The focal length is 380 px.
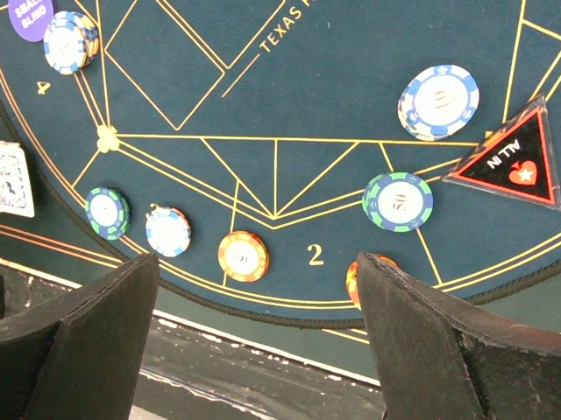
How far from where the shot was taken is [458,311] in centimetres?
9.0

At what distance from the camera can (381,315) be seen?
11.9cm

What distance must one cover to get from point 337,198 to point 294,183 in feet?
0.106

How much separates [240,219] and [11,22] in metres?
0.257

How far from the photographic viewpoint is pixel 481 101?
238mm

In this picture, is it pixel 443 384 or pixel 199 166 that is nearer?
pixel 443 384

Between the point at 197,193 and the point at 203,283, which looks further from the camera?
the point at 203,283

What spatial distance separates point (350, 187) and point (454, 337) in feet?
0.656

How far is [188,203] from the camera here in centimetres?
31.0

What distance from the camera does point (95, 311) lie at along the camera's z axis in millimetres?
88

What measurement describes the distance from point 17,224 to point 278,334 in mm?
290

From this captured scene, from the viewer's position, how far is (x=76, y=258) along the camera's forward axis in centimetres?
36.4

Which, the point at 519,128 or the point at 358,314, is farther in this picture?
the point at 358,314

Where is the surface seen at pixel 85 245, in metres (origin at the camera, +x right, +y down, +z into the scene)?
(-0.190, 0.034, 0.357)

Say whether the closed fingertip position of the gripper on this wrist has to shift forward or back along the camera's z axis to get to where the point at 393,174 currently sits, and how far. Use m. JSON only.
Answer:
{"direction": "forward", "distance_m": 0.103}

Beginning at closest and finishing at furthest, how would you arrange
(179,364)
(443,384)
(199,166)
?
(443,384) < (199,166) < (179,364)

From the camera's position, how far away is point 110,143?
31.7cm

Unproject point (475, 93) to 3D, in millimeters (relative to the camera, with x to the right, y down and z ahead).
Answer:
(111, -67, 223)

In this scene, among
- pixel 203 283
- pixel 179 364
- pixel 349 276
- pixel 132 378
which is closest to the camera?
pixel 132 378

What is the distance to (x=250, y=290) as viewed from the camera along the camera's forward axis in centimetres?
31.6

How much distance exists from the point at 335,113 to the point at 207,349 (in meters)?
0.238

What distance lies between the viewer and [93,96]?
1.015ft

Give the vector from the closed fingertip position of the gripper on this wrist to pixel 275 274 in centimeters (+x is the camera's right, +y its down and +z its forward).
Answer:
(0.6, 2.4, 15.8)

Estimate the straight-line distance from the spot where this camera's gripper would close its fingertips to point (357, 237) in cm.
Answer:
14.8

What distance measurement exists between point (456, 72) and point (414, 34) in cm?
3.8

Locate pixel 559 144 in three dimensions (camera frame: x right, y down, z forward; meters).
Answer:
(0.165, -0.039, 0.234)

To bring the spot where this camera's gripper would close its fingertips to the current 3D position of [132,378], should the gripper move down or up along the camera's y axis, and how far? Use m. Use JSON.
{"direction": "down", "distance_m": 0.025}
